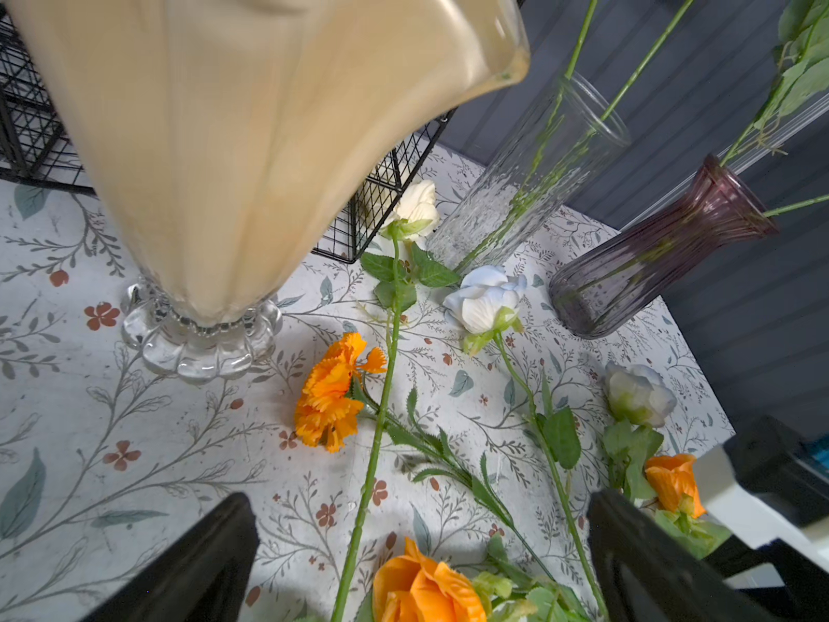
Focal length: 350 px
The left-right offset of the orange rose at pixel (420,592) with respect to the end effector is 1 millimetre to the right.
Relative to the jaws, the side-to-side position of the stem at pixel (396,322) is 19 millimetres to the left.
The Euclidean distance from the gripper fingertips to the orange marigold at pixel (327,411) is 128 millimetres.
The purple vase lies to the gripper's right.
